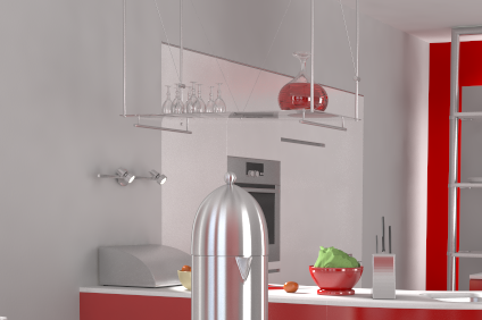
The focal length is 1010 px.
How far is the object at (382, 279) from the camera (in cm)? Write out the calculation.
Edge pixels: (384, 253), (384, 299)
Real span ≈ 18.5 cm
Apparent span = 299 - 253 = 46 px
Depth = focal length * real span / apparent span = 1010 * 18.5 / 46 = 406.2 cm
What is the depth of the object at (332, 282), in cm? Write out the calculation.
Edge pixels: (309, 270), (363, 269)
Real span ≈ 22.7 cm
Apparent span = sqrt((363 - 309)^2 + (270 - 269)^2) = 54 px
Depth = focal length * real span / apparent span = 1010 * 22.7 / 54 = 424.6 cm
